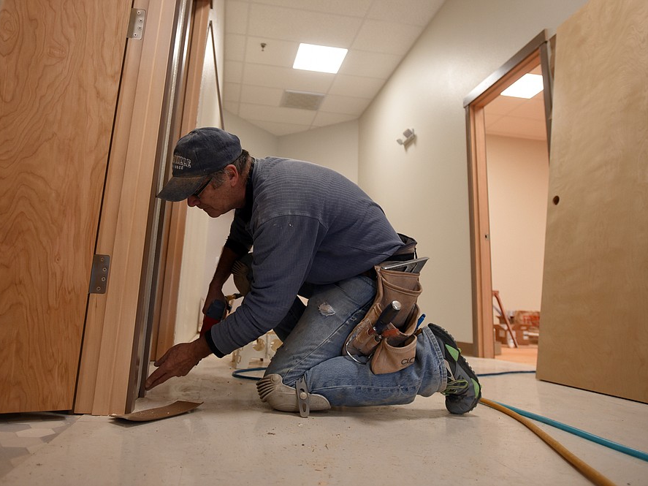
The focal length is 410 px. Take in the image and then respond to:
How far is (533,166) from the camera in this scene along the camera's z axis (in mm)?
6153

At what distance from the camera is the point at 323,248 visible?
135 centimetres

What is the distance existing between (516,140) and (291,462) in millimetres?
6376

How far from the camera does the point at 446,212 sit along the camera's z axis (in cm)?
358

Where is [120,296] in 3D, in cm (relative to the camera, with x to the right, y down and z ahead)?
(-55, 14, 107)

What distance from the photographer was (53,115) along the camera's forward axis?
1.02 metres

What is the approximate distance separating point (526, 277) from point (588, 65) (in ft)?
13.7

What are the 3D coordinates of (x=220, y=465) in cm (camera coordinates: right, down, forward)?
(-19, 41, 75)

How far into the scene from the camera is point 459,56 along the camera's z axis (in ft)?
11.6

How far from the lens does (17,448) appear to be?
30.1 inches

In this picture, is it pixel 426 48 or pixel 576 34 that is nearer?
pixel 576 34

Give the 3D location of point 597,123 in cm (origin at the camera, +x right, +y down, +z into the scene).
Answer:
(125, -55, 200)

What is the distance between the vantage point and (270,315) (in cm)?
117

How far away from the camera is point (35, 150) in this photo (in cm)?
100

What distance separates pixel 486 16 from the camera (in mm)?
3168

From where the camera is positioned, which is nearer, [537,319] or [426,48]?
[426,48]

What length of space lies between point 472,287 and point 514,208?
3.34m

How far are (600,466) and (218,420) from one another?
33.9 inches

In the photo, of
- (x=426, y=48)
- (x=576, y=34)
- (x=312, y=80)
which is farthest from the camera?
(x=312, y=80)

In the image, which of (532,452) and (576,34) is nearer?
(532,452)

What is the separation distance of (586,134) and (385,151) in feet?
9.95

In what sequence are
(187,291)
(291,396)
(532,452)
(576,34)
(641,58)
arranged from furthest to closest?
1. (187,291)
2. (576,34)
3. (641,58)
4. (291,396)
5. (532,452)

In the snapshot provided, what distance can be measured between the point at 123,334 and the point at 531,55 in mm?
2729
